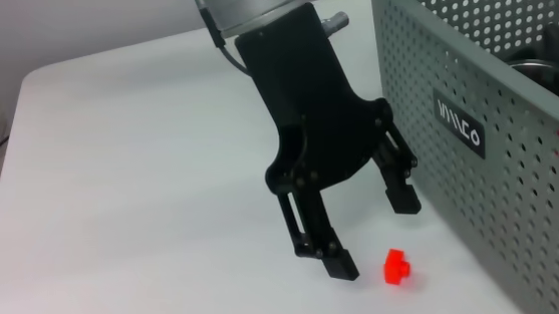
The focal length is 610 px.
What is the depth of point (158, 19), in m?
0.77
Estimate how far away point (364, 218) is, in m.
0.44
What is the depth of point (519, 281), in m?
0.34
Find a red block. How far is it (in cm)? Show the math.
Position in the image: (397, 268)
Endpoints: (396, 249), (396, 285)
Span in pixels = 285 - 249 = 36 px
Physical span ≈ 2.2 cm
Depth = focal length × physical span / span in pixels = 610 × 2.2 / 36 = 37.3 cm
